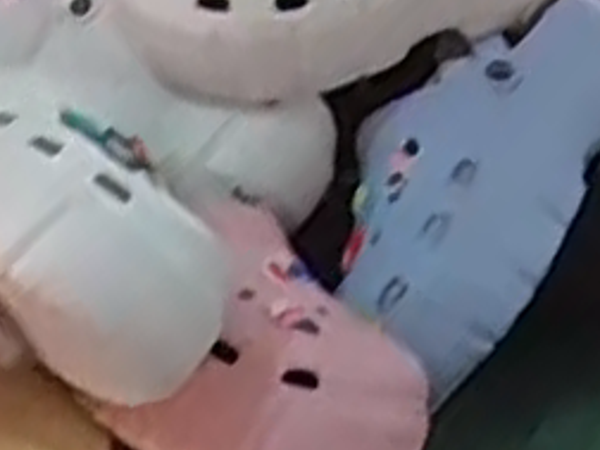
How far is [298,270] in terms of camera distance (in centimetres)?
75.6

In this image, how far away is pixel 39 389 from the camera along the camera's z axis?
76.5 centimetres

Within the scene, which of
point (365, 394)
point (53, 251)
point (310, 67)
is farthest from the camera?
point (310, 67)

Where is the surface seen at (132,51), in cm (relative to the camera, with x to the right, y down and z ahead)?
(-9.0, -9.3, 81.1)

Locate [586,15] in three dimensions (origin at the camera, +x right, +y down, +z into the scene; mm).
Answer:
(163, -119, 845)

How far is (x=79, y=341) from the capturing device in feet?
2.072

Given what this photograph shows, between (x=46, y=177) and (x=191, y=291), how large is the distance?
0.077 metres

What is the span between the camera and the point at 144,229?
62.1 centimetres

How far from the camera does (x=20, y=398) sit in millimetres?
768

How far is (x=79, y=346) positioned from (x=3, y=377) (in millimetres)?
157

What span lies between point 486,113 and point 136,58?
188 mm

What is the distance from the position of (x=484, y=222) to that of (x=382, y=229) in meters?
0.056

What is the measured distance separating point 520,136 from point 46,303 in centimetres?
29.1

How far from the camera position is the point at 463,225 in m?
0.781

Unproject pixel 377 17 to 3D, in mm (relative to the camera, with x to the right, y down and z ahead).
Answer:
(41, -109, 789)

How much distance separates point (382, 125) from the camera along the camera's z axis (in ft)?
2.752

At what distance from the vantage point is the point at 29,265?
616 mm

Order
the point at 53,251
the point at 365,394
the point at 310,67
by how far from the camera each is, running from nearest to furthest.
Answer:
the point at 53,251
the point at 365,394
the point at 310,67

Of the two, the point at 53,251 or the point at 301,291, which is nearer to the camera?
the point at 53,251

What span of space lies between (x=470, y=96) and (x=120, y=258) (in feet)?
0.864

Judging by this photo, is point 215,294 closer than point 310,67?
Yes

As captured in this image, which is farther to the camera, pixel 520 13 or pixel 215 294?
pixel 520 13

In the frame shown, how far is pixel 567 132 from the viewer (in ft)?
2.665
